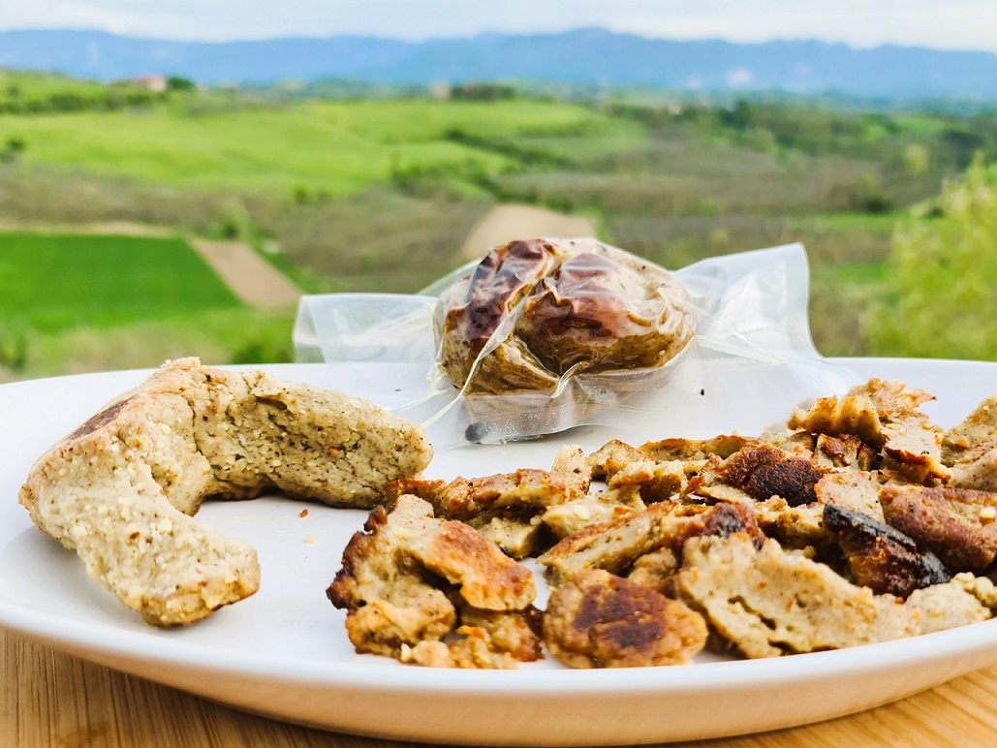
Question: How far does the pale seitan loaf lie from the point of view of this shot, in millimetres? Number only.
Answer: 386

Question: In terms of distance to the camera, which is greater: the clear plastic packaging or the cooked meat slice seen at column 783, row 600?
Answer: clear plastic packaging

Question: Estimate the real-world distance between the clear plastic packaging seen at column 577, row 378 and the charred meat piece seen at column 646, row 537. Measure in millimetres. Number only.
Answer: 158

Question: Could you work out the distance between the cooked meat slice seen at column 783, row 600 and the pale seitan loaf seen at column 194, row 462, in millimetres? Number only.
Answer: 166

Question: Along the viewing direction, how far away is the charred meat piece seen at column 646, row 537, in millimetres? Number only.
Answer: 339

